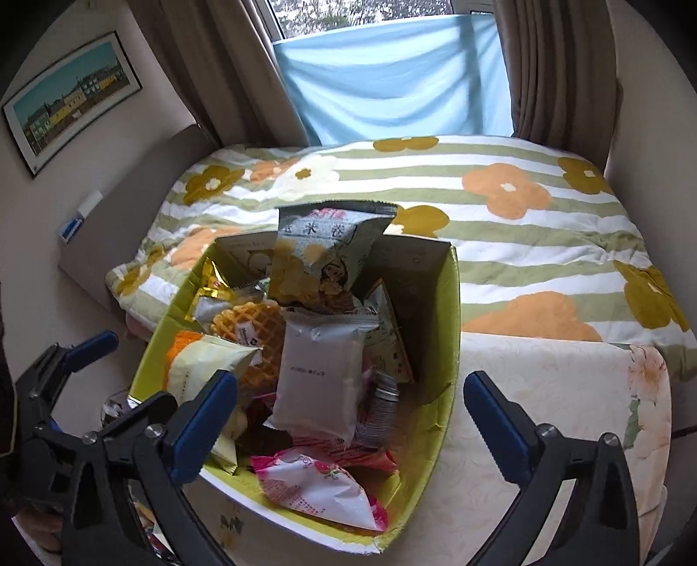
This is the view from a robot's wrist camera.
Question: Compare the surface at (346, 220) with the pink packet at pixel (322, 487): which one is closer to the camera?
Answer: pink packet at pixel (322, 487)

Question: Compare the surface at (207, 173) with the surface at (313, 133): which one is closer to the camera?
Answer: surface at (207, 173)

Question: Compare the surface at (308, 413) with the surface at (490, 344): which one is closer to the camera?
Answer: surface at (308, 413)

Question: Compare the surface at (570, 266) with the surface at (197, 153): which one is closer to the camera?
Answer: surface at (570, 266)

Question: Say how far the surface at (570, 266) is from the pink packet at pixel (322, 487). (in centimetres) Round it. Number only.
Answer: 68

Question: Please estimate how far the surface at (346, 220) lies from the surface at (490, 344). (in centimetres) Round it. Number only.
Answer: 22

